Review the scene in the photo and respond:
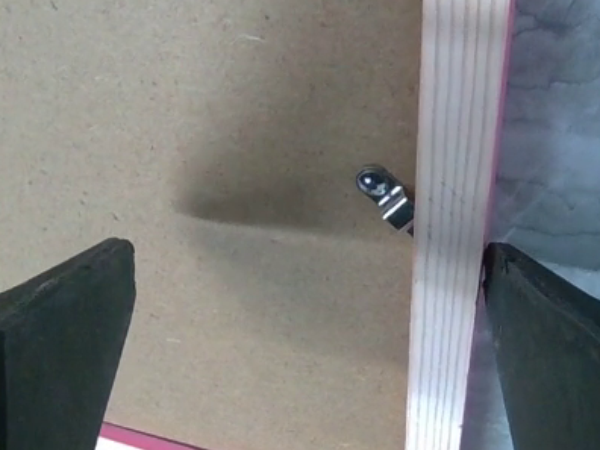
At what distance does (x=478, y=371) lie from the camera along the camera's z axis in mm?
182

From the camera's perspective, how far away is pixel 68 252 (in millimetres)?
202

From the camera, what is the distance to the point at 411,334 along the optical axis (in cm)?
16.4

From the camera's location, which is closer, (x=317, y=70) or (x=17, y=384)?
(x=17, y=384)

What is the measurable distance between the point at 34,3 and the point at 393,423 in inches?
5.96

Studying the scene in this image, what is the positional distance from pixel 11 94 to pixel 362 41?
98 millimetres

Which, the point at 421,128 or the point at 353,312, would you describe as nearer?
the point at 421,128

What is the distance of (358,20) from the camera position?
131mm

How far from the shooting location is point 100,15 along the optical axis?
0.496ft

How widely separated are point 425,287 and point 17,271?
13.5 centimetres

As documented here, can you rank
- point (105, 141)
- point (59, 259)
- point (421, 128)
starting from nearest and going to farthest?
point (421, 128)
point (105, 141)
point (59, 259)

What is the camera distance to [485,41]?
11.6 cm

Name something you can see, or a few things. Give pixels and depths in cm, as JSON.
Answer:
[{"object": "clip", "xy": [385, 194], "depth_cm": 15.2}]

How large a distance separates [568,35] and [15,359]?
0.110 m

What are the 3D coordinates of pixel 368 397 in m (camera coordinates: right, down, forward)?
(0.021, 0.051, 0.198)

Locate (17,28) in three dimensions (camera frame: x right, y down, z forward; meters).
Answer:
(-0.069, -0.049, 0.161)

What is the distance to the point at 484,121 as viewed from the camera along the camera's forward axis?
0.125 metres

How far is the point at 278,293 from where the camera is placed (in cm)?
18.4
